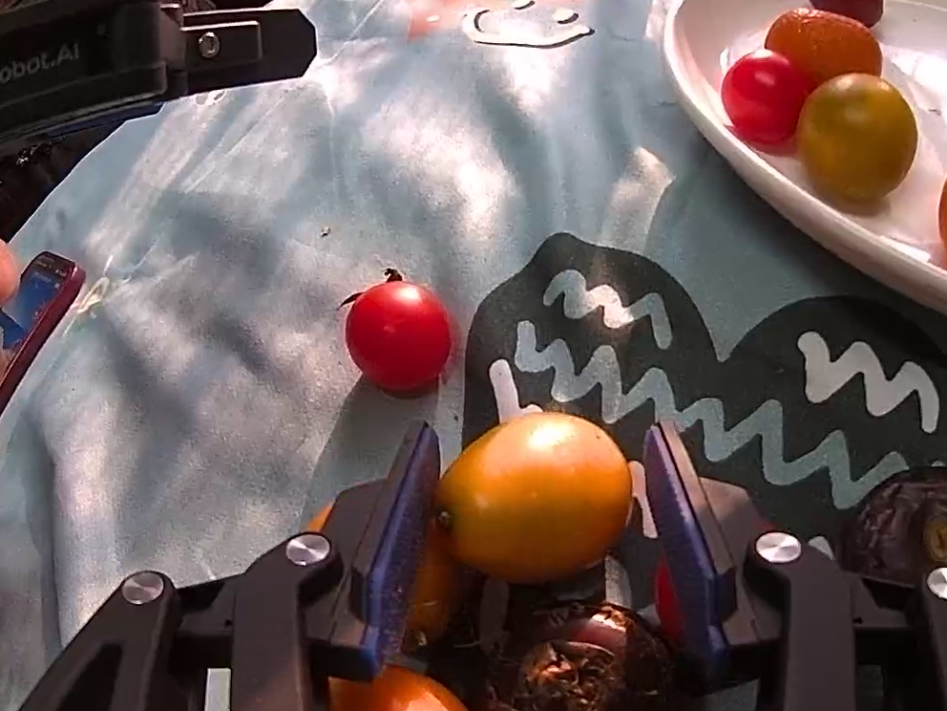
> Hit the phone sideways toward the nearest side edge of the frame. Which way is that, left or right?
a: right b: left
b
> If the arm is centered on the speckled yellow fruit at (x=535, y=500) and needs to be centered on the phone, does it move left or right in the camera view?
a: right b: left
b
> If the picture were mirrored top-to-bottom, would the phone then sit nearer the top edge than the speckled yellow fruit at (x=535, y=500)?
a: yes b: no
b
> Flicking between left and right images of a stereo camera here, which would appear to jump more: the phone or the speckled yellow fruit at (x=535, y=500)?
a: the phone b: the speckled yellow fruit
b
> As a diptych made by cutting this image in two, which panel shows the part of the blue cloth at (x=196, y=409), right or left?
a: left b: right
a
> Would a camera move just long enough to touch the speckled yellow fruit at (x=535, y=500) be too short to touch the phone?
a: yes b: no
a
